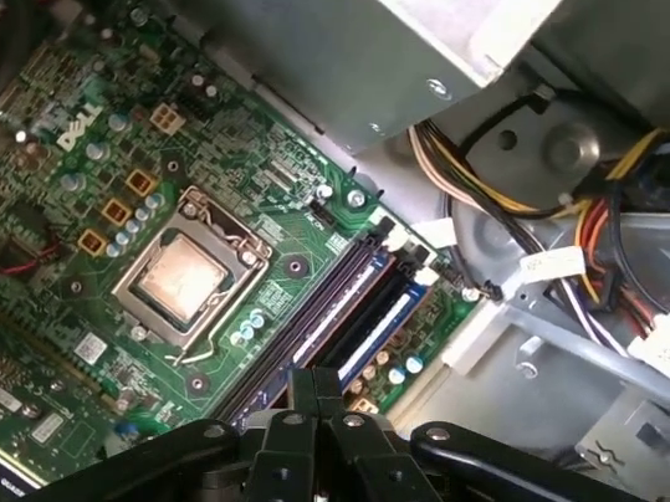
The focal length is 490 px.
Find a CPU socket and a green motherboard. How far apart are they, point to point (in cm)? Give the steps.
CPU socket: at (182, 287), depth ≈ 23.3 cm
Green motherboard: at (154, 224), depth ≈ 23.3 cm
Offset in the image plane ≈ 3.3 cm
Depth offset = 23.3 - 23.3 = 0.0 cm
Straight-line distance = sqrt(offset in the image plane^2 + depth offset^2) = sqrt(3.3^2 + 0.0^2) = 3.3 cm
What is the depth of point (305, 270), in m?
0.237
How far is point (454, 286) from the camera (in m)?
0.239
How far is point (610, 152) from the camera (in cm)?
24.3
